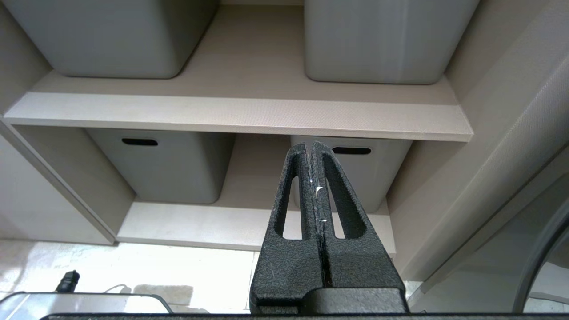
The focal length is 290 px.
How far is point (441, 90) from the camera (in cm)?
47.0
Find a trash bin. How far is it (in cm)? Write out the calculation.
Pixel: (380, 41)
Endpoints: (305, 41), (458, 41)
Apparent span = 458 - 305 = 153 px
Real span ~ 22.2 cm
Depth = focal length * real span / apparent span = 290 * 22.2 / 153 = 42.1 cm
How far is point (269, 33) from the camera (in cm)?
61.3
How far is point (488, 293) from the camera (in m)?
0.376
